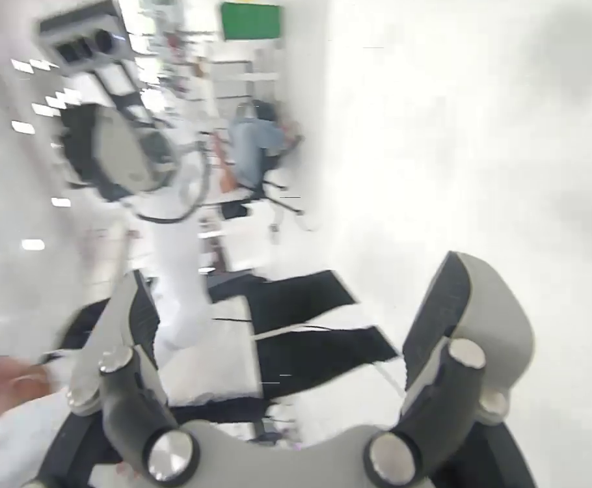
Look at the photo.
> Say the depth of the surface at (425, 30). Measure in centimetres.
It's 29.6 centimetres away.
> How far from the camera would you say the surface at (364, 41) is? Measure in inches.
15.3 inches from the camera.
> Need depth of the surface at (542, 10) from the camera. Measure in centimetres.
That's 20.5 centimetres.
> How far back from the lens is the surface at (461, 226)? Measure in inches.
It's about 11.5 inches away.
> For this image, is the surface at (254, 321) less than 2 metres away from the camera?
Yes
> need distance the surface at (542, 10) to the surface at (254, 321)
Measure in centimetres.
About 84.7 centimetres, straight-line.
